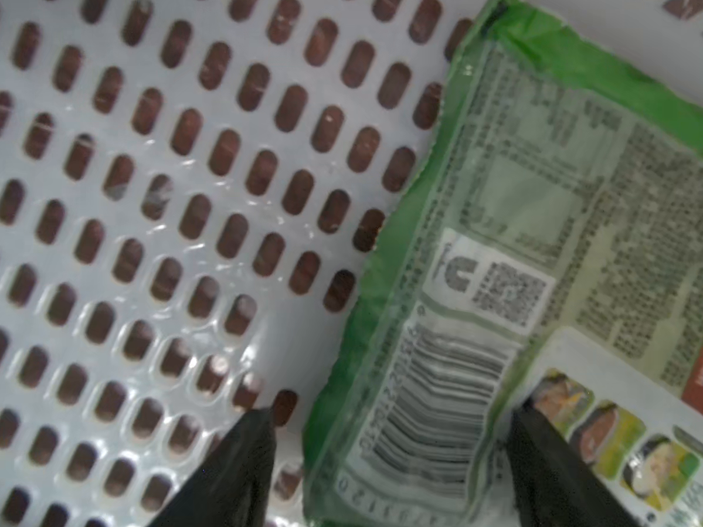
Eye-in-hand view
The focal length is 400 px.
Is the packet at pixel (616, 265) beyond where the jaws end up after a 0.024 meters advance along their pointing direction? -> no
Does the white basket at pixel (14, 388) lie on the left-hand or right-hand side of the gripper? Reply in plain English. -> Aligning the TCP with the white basket at pixel (14, 388) requires a shift to the left.
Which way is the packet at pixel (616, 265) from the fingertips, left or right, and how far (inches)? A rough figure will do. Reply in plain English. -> I need to move sideways to line up with the packet at pixel (616, 265), and the move is 2 inches to the right.
